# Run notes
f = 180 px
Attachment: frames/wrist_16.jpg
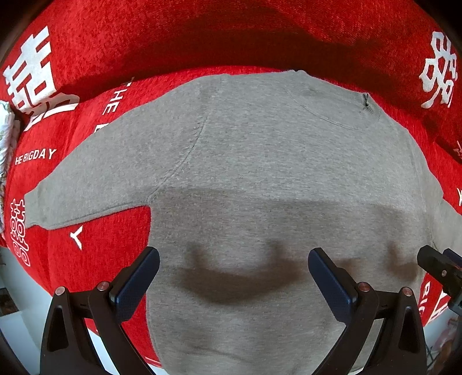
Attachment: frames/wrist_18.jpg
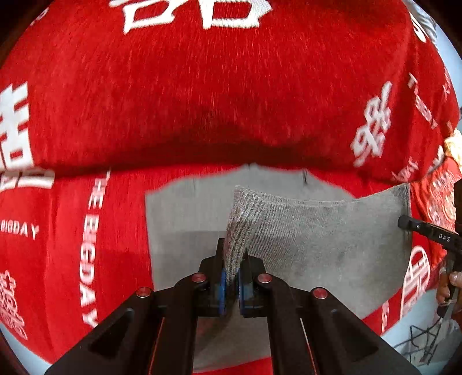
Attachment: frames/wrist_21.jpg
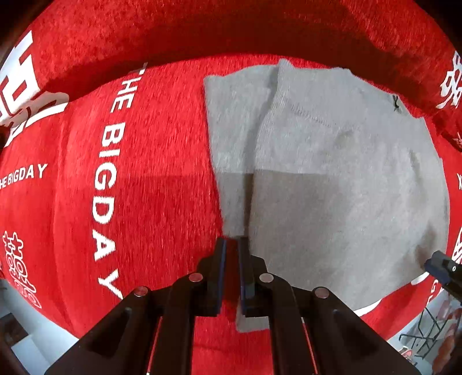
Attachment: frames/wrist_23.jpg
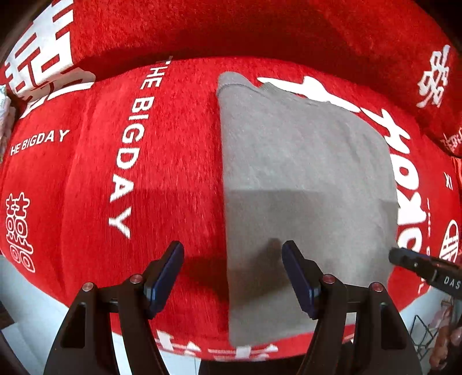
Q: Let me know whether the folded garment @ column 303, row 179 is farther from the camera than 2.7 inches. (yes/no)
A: Yes.
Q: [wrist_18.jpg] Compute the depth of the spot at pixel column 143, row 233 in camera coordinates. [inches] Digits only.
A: 10.8
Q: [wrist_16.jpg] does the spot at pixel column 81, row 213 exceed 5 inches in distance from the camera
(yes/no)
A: Yes.
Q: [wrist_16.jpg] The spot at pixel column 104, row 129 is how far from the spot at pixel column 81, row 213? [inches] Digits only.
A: 6.5
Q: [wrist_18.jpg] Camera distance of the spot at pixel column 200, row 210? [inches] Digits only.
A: 11.5
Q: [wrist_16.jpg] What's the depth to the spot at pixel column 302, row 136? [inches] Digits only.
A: 8.9
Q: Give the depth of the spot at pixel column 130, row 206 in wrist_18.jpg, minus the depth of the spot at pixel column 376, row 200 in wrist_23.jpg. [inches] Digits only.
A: 5.2
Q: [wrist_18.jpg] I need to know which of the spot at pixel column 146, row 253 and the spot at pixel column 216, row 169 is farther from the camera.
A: spot at pixel column 216, row 169
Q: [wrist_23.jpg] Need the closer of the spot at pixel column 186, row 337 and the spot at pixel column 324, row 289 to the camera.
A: spot at pixel column 324, row 289
